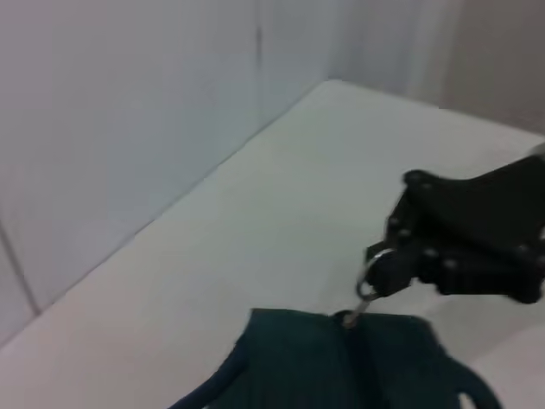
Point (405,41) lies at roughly 121.3 centimeters from the camera.
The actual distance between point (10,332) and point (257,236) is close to 26.1 centimeters.
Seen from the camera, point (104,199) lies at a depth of 52.0 centimeters.
